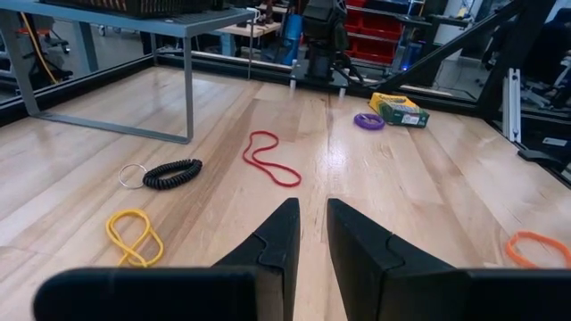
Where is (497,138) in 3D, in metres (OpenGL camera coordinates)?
(0.382, 0.045, -0.522)

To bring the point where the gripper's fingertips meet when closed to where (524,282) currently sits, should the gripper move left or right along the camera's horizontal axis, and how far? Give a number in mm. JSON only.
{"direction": "right", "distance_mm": 19}

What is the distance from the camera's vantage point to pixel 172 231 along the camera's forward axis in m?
0.234

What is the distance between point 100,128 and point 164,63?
12.82 inches

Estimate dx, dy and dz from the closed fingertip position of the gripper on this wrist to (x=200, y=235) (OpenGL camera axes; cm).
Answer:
(-8.1, -4.0, -12.5)

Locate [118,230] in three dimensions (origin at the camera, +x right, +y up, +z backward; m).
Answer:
(-0.135, -0.054, -0.228)

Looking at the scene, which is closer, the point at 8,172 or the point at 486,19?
the point at 8,172

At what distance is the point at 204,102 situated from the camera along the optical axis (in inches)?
19.09

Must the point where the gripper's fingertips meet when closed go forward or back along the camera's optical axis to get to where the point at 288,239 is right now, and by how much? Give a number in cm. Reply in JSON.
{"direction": "back", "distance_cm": 3.7}

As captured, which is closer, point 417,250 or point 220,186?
point 417,250

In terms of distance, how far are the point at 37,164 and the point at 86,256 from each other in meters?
0.150

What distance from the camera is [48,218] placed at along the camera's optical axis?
0.230 m

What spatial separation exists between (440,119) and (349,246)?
1.907 ft

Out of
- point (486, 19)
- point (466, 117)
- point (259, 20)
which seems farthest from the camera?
point (259, 20)

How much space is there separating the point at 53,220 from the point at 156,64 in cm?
48.9

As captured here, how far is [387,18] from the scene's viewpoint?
3.643 meters

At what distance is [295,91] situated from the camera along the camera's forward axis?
0.602m

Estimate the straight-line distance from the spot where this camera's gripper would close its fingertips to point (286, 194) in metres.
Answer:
0.188

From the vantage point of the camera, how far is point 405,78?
0.603 m

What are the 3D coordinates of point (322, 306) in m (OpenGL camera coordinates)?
(0.023, -0.097, -0.195)

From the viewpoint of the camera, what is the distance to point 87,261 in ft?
0.657

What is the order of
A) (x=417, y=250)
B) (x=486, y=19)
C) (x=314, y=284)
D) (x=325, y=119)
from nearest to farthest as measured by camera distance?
(x=417, y=250), (x=314, y=284), (x=325, y=119), (x=486, y=19)

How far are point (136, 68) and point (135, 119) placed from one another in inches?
9.31

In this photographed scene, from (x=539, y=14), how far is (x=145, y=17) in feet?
2.097

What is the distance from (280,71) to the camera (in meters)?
0.654

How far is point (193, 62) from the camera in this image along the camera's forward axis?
632 mm

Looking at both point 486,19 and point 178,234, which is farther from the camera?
point 486,19
